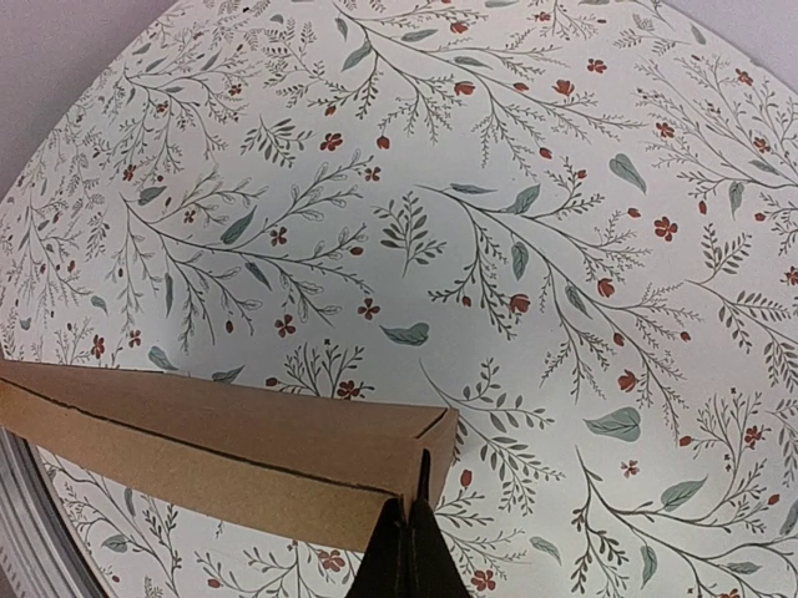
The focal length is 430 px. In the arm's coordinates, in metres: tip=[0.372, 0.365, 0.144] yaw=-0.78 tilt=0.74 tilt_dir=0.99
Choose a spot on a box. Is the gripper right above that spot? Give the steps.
Box: pixel (292, 466)
Going straight down, the gripper lands at: (449, 464)
Error right in the image: about -0.026 m
Error up in the image: about 0.012 m
Image right, in the arm's axes = (cos(yaw), sin(yaw)) = (cos(-0.78), sin(-0.78)) = (0.711, -0.703)
Image up, in the arm's axes = (-sin(yaw), cos(yaw)) = (0.703, 0.711)
Move = error right * image right + error up * image up = -0.026 * (0.711, -0.703) + 0.012 * (0.703, 0.711) = (-0.010, 0.027) m
Target = tip + move = (0.372, 0.365) + (-0.010, 0.027) = (0.362, 0.392) m
Length of the move = sqrt((-0.010)^2 + 0.027^2) = 0.029 m
Lined up (within 0.02 m)? 0.029 >= 0.02, so no
